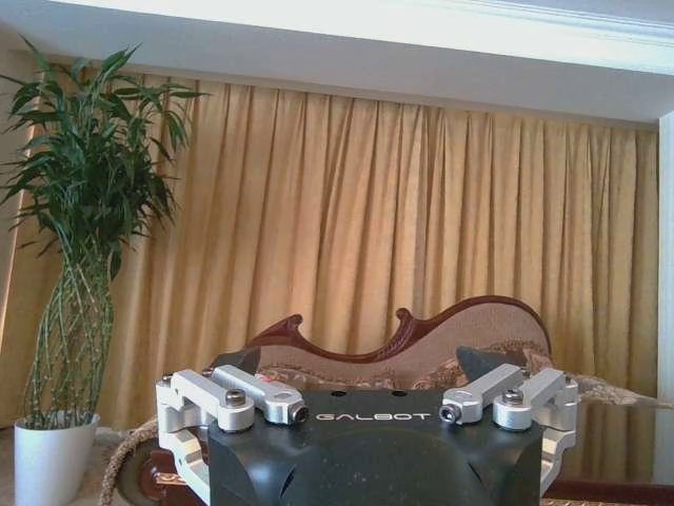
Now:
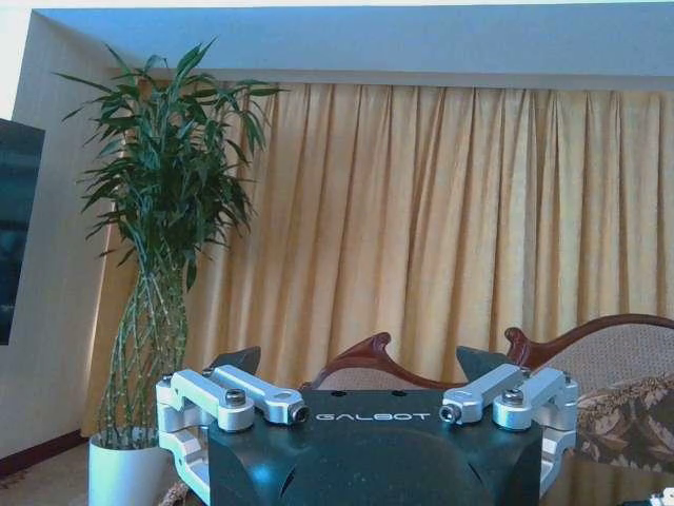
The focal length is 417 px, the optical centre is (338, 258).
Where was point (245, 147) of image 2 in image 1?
[168, 144]
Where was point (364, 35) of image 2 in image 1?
[281, 51]
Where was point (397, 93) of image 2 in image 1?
[311, 100]
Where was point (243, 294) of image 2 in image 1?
[165, 282]
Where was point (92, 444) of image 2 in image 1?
[17, 427]
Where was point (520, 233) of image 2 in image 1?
[413, 229]
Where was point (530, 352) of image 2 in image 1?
[414, 328]
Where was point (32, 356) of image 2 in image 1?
out of view
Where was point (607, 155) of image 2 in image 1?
[481, 166]
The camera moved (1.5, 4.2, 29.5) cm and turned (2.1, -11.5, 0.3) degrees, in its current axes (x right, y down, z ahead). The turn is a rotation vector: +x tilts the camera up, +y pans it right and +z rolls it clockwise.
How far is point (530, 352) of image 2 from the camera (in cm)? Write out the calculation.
In image 1: (414, 328)
Lens distortion: small
Corrected for the turn = (414, 328) rotated by (-2.1, 11.5, -0.3) degrees = (506, 348)
Disparity in x = 506 - 530 = -24 px
Pixels from centre = 506 - 338 = 168 px
Depth = (focal length * move right - pixels from centre * move ahead) / disparity = (417 * 1.5 - 168 * 29.5) / (-24) = (625.5 - 4956) / (-24) = -4330.5 / (-24) = 180.4 cm
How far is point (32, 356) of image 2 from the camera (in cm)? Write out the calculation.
In image 1: out of view, so can't triangulate
Depth ≈ 217.6 cm
